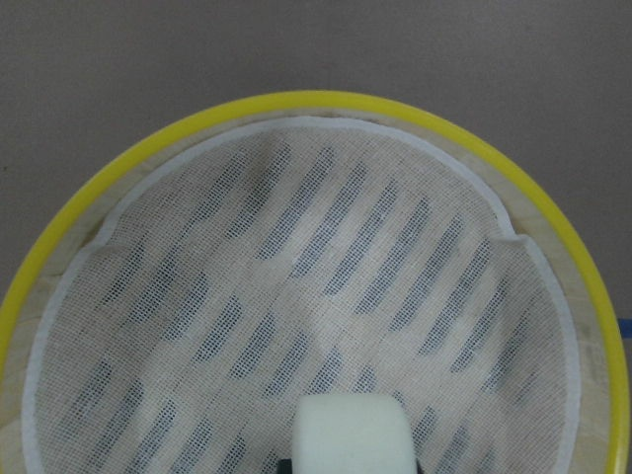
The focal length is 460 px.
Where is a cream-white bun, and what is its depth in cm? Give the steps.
Location: (353, 435)
Edges: (292, 434), (411, 434)
Size in the image = 411 − 292 = 119 px
Physical size ≈ 3.4 cm
Distance = focal length × physical size ÷ size in the image = 460 × 3.4 ÷ 119 = 13.1 cm
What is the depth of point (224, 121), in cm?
15.5
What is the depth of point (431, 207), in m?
0.19
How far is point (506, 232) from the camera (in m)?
0.18
